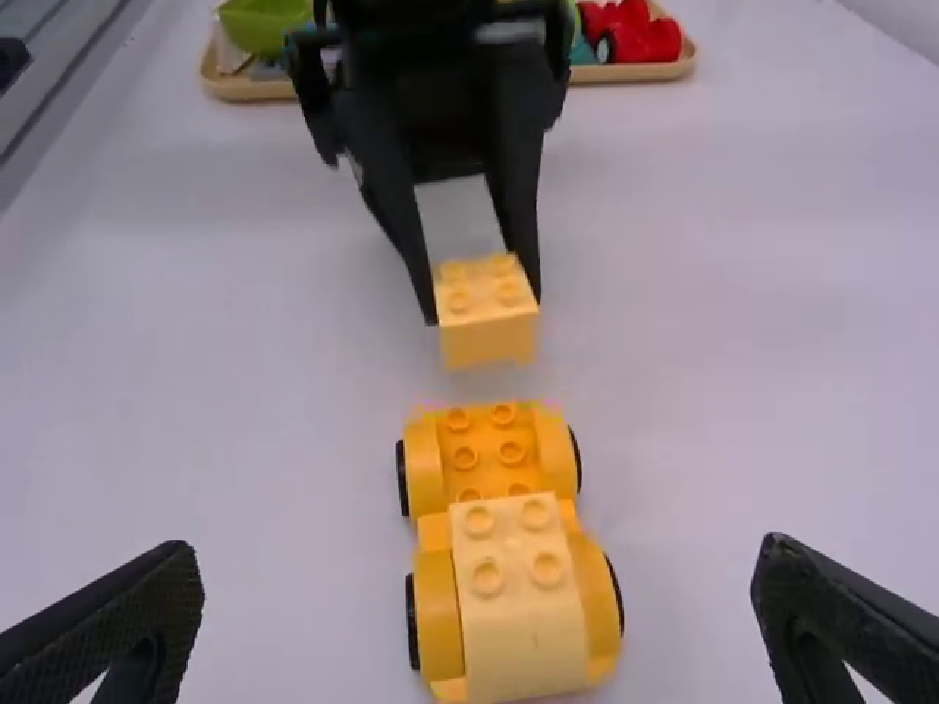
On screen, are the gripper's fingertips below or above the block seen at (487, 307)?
below
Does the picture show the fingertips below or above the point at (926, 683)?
above
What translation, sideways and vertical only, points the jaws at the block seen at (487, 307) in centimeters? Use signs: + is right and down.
+0.4, -0.7
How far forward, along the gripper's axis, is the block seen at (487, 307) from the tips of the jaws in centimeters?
10.4
